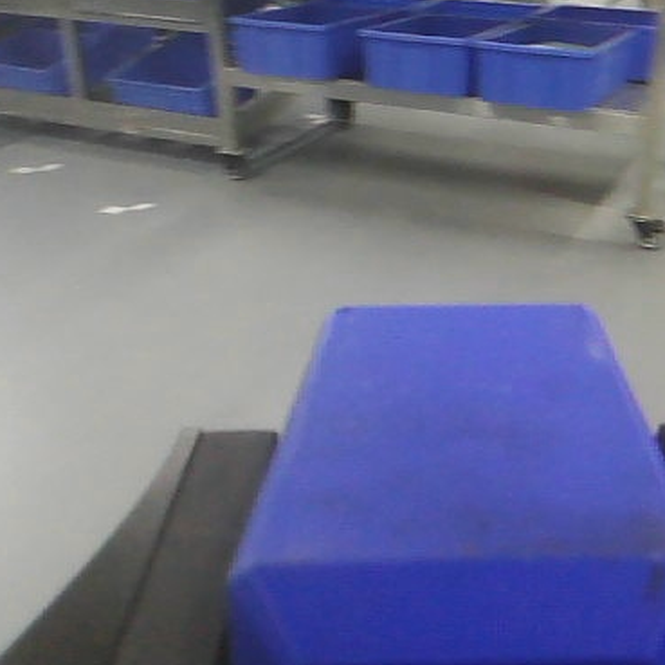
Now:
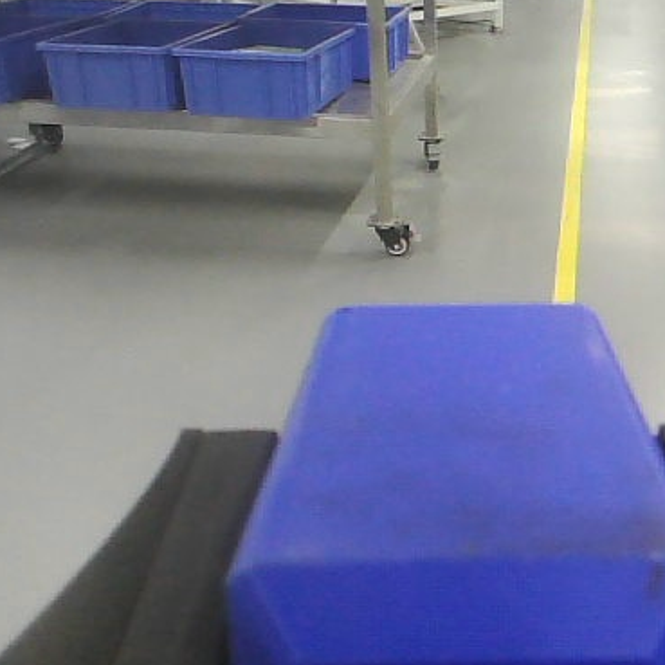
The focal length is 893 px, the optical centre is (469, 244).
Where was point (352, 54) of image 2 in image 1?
[630, 55]
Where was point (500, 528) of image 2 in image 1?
moved
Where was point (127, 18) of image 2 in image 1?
[430, 13]
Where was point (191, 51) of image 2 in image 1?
[489, 44]
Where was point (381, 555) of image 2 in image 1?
moved
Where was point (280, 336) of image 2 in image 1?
hidden
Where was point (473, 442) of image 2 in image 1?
moved
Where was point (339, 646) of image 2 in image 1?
moved
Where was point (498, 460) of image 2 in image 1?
moved
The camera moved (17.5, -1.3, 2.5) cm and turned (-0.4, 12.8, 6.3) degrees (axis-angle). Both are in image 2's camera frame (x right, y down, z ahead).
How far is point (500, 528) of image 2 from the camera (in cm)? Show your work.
In image 1: it moved, so can't triangulate
Estimated depth ≈ 9.1 cm
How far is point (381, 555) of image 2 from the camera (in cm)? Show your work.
In image 1: it moved, so can't triangulate
Estimated depth ≈ 8.7 cm
